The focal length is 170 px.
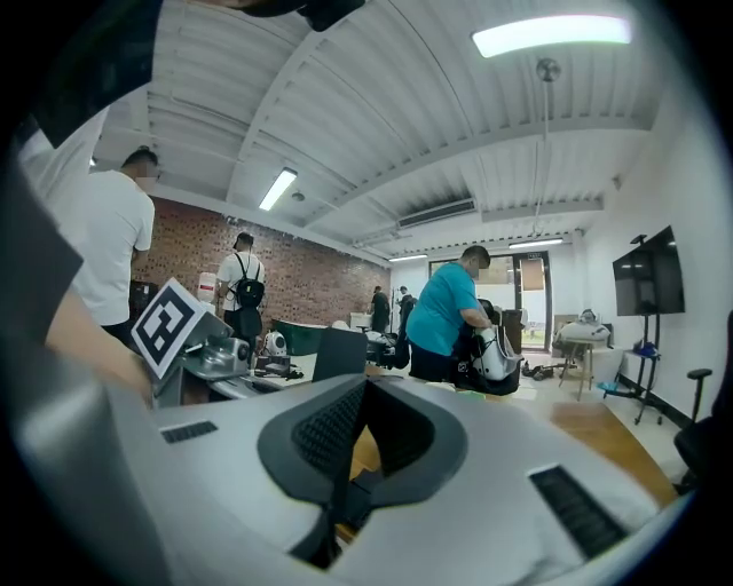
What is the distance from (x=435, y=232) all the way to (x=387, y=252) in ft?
6.34

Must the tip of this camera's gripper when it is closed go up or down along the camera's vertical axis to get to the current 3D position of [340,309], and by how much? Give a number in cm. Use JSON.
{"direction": "down", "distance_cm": 43.4}

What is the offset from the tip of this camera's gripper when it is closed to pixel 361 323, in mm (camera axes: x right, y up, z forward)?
(-153, -747, 4117)

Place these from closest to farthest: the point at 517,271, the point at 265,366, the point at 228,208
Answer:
the point at 265,366 < the point at 228,208 < the point at 517,271

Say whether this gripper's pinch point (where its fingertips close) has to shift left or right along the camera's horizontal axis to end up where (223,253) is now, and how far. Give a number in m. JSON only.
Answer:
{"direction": "left", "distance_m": 2.546}

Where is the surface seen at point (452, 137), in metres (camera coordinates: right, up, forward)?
(0.948, 1.709, 1.436)

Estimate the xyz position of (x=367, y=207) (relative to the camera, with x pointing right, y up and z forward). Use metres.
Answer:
(-0.015, 1.570, 3.074)

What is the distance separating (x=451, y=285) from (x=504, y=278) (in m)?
4.08

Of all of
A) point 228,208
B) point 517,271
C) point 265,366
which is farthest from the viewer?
point 517,271

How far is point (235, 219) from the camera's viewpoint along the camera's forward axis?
262.9 cm

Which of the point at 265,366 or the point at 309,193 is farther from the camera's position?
the point at 309,193

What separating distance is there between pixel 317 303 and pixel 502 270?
4818 mm

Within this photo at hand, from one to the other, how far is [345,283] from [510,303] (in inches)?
173.04

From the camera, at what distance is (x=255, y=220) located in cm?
292.2

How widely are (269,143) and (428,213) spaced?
8.447 ft

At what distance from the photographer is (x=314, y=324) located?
3.94m

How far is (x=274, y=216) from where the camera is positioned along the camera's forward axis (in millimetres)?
3184

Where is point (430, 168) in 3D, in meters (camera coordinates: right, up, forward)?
(0.757, 1.491, 1.787)

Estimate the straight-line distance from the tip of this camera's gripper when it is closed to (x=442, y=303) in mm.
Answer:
1181

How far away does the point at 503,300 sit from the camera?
386.0 cm

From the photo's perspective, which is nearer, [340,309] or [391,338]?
[391,338]

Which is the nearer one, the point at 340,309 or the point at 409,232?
the point at 409,232

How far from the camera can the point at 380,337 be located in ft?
6.73

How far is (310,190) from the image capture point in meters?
2.64

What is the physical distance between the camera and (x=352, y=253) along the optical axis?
472.2 centimetres

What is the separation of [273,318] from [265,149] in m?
2.93

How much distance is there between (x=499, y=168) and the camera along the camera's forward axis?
5.519 ft
